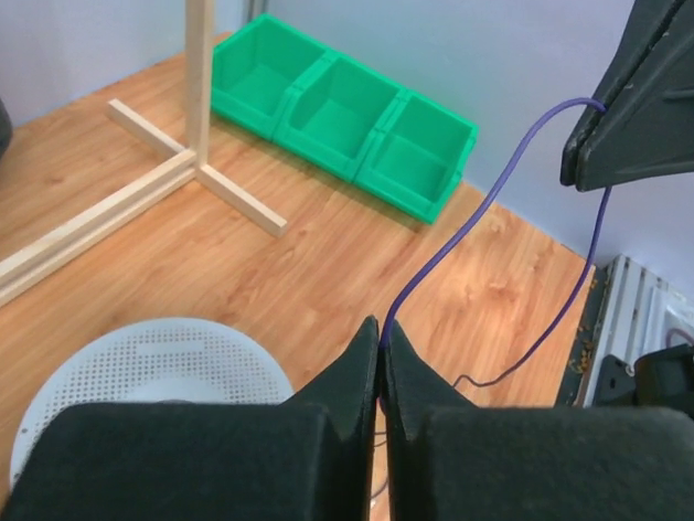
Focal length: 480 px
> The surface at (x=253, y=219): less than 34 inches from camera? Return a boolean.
True
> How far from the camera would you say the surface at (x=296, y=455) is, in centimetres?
3.3 centimetres.
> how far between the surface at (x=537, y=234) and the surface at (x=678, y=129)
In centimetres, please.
My estimate is 60.8 centimetres.
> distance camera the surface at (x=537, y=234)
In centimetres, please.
Looks like 71.7 centimetres.
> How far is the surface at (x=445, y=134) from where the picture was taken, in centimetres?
Its depth is about 71.7 centimetres.
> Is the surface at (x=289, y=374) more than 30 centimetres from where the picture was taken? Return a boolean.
True
